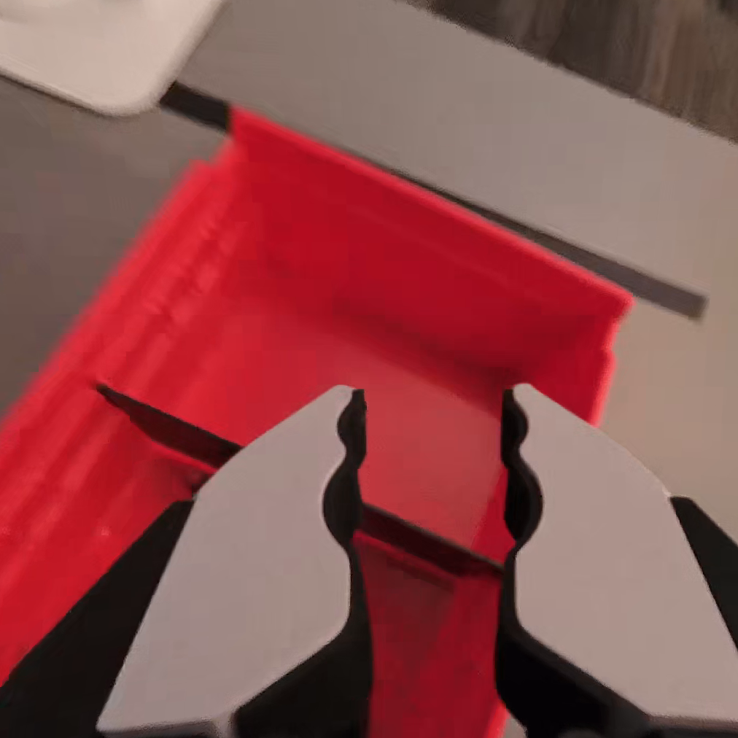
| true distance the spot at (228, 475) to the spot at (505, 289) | 9.4 inches |
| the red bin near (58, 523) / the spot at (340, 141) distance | 11.9 inches |
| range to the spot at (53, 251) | 15.1 inches |
